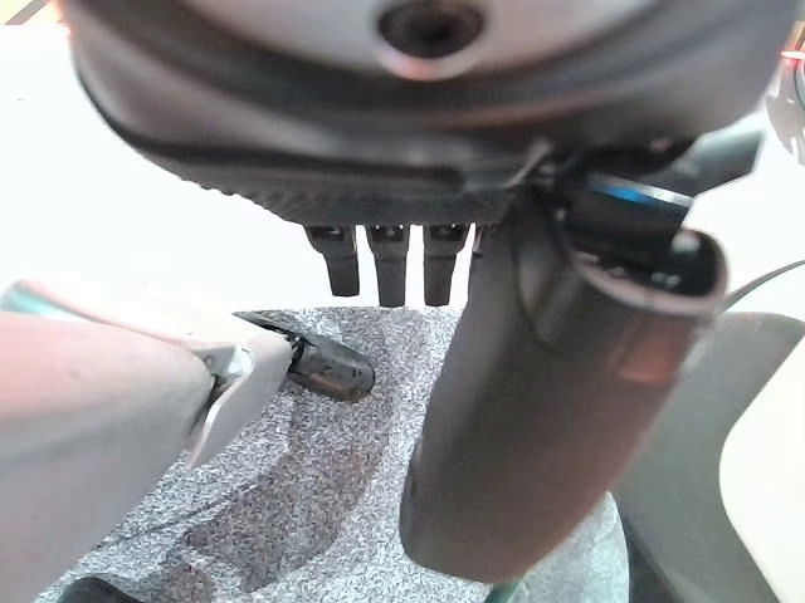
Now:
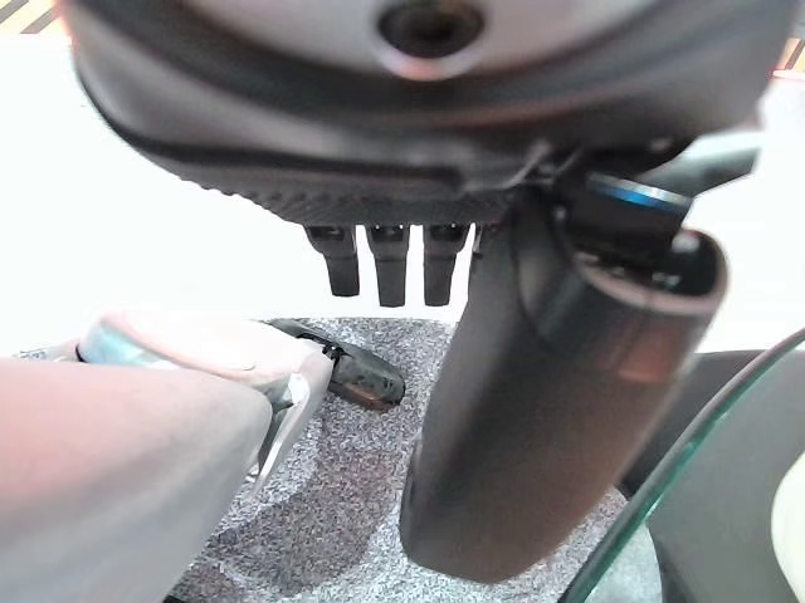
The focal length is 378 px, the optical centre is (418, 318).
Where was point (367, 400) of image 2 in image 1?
[336, 390]
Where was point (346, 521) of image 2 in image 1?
[320, 515]
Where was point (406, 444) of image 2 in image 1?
[379, 432]
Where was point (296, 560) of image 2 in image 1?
[270, 558]
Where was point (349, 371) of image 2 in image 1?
[314, 361]
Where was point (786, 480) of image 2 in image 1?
[732, 433]
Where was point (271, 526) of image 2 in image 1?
[242, 525]
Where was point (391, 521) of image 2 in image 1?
[367, 512]
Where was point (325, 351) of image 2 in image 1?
[287, 340]
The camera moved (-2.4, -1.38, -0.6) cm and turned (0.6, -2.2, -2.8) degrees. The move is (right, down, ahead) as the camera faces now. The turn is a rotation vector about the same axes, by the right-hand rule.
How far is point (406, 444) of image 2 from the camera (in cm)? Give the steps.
In image 1: (379, 432)
Lens distortion: small
Corrected for the turn = (379, 432) rotated by (-0.6, 2.2, 2.8) degrees = (388, 434)
Shift in x = 388 − 406 = -18 px
Pixels from centre = 388 − 418 = -30 px
Depth = (focal length × move right − pixels from centre × move ahead) ÷ shift = (378 × (-2.4) − (-30) × (-0.6)) ÷ (-18) = (-907.2 − 18) ÷ (-18) = -925.2 ÷ (-18) = 51.4 cm
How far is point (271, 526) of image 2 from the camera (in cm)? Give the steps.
In image 1: (242, 525)
Lens distortion: small
Corrected for the turn = (242, 525) rotated by (-0.6, 2.2, 2.8) degrees = (249, 518)
Shift in x = 249 − 271 = -22 px
Pixels from centre = 249 − 418 = -169 px
Depth = (focal length × move right − pixels from centre × move ahead) ÷ shift = (378 × (-2.4) − (-169) × (-0.6)) ÷ (-22) = (-907.2 − 101.4) ÷ (-22) = -1008.6 ÷ (-22) = 45.8 cm
